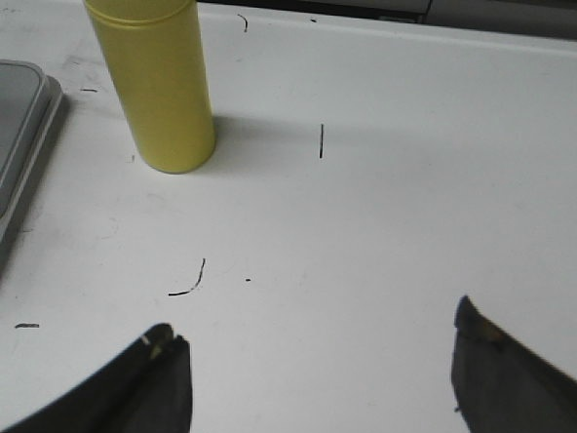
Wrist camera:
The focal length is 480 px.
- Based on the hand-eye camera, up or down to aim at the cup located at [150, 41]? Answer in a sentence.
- In my own camera frame, to point at the cup located at [150, 41] I have to go up.
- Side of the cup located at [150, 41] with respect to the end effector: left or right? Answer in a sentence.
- Measured against the claw, the cup located at [150, 41] lies left.
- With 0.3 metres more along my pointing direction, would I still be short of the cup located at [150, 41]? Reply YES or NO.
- NO
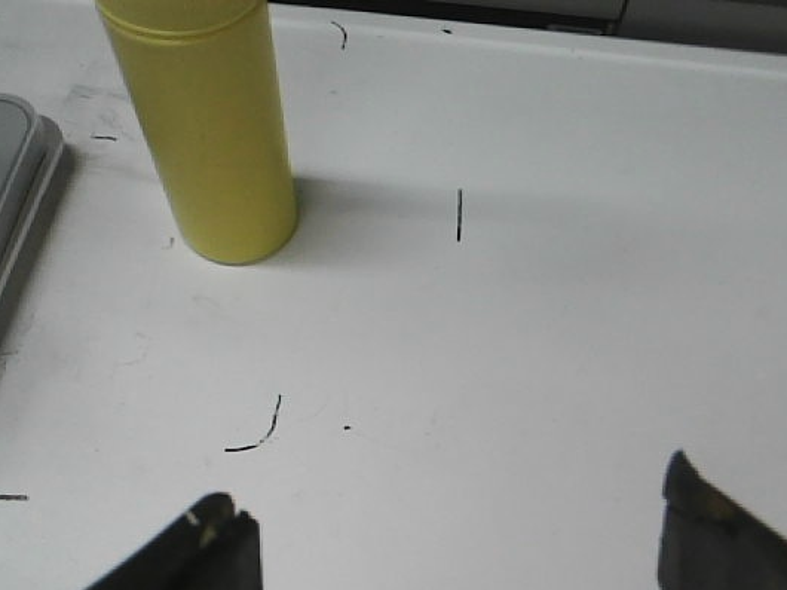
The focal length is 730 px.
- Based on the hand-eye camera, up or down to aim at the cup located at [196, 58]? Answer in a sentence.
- In my own camera frame, to point at the cup located at [196, 58] I have to go up.
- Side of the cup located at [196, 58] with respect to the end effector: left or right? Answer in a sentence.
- Measured against the claw, the cup located at [196, 58] lies left.
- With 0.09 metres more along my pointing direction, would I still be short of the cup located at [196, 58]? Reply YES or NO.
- YES
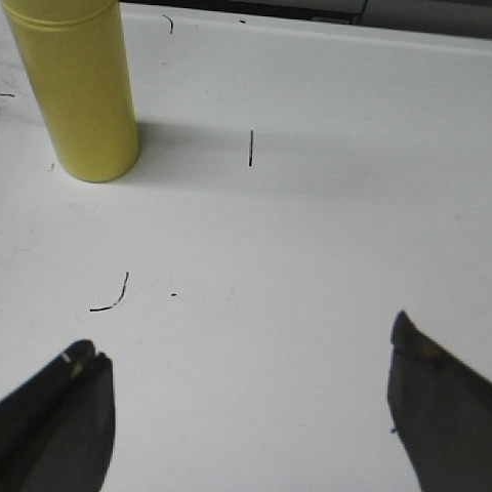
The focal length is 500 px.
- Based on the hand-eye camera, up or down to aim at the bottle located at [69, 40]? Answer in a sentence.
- In my own camera frame, to point at the bottle located at [69, 40] I have to go up.
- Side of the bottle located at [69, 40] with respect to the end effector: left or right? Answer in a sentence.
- Measured against the claw, the bottle located at [69, 40] lies left.
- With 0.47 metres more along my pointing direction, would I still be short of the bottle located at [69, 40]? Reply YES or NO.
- NO
